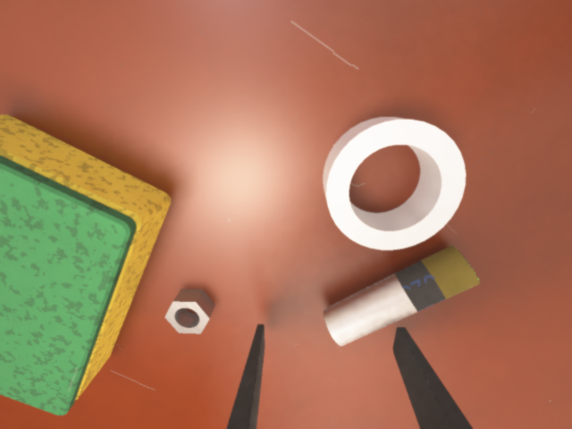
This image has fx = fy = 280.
Which is nearer in depth, the sponge @ (65,263) or the surface at (441,231)?
=> sponge @ (65,263)
What's the distance from my viewpoint to the surface at (416,323)? I need it in centimeters.
=> 14.3
What's the camera's distance to the nut @ (189,318)? I need it in centimeters.
=> 14.4
Give me the depth of the surface at (517,16). I need it in centimeters.
=> 9.4
Can you tell how much farther the camera is from the battery @ (399,295) than from the surface at (52,230)? I need it in centimeters.
=> 2.4
Which one is closer up, the surface at (243,292) or the surface at (369,12)?
=> surface at (369,12)
How far away does the surface at (47,47) sit from the point where this was shot? I need it in centimeters.
=> 10.5
Estimate the real-world distance between the nut @ (189,318) and the battery @ (399,295). I need it in centimeters.
=> 10.3
